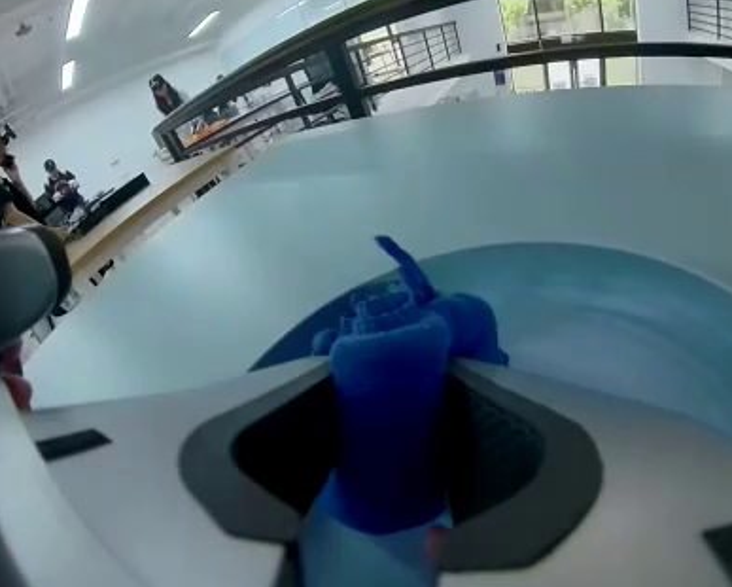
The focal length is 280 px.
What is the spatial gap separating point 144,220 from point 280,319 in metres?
0.93

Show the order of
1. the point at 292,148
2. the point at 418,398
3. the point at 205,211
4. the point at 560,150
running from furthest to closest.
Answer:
the point at 292,148
the point at 205,211
the point at 560,150
the point at 418,398

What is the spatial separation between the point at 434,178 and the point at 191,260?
30.7 cm

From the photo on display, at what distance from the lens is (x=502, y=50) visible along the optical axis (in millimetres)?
4448

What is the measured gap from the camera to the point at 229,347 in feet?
0.67

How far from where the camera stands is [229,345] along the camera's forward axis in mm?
207

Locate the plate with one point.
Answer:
[672, 326]

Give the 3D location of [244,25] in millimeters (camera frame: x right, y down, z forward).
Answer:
(-2615, -5074, 3765)

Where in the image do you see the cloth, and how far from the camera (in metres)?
(394,375), 0.086 metres

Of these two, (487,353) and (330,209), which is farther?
(330,209)

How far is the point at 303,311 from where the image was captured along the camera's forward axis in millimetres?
207

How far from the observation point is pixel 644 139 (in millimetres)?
184

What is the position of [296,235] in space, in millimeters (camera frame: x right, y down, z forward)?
(-73, -57, 284)

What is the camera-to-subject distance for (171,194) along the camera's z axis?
2.780ft

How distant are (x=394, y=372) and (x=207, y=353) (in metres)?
0.18

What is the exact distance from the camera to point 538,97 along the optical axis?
0.33 m

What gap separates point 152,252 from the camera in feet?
1.32

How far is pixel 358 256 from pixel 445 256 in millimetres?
96

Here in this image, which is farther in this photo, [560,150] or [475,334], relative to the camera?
[560,150]
